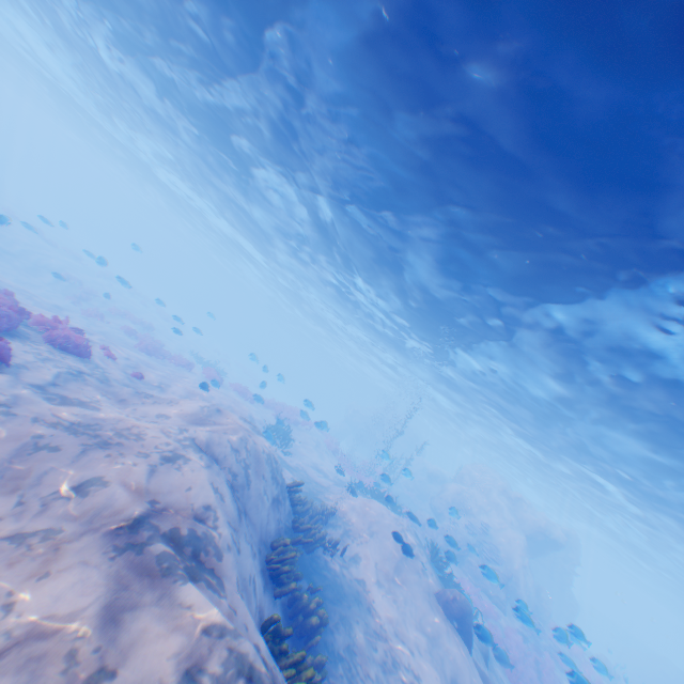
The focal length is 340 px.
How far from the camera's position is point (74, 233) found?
59688 mm

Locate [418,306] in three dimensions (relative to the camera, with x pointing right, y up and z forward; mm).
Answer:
(4444, 2082, 19891)

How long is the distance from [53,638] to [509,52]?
34.3 feet

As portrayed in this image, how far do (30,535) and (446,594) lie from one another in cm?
1384

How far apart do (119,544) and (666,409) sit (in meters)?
16.9

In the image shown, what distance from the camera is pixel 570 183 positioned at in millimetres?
7895

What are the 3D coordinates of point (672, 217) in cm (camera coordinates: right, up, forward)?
(683, 257, 707)

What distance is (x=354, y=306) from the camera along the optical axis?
29.2 metres

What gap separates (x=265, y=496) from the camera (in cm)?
914

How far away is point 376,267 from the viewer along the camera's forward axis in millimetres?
19250

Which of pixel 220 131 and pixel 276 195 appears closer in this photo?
pixel 220 131

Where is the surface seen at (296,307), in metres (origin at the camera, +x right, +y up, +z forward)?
(-6.79, 5.20, 51.16)

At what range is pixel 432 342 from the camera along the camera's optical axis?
77.5 ft

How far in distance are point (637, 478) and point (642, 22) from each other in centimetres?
2291

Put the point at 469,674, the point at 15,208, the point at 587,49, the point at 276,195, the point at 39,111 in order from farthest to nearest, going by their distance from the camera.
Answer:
the point at 39,111
the point at 15,208
the point at 276,195
the point at 469,674
the point at 587,49

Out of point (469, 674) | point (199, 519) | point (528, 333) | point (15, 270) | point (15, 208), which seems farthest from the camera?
point (15, 208)

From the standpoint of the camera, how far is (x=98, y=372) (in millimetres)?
10352

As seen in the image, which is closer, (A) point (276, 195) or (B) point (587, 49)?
(B) point (587, 49)

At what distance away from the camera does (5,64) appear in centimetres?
4316

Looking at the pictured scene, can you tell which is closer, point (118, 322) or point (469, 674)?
point (469, 674)

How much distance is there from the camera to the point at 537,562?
33.0m

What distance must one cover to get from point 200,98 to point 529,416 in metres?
26.4

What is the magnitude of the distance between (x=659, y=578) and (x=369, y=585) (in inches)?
1963
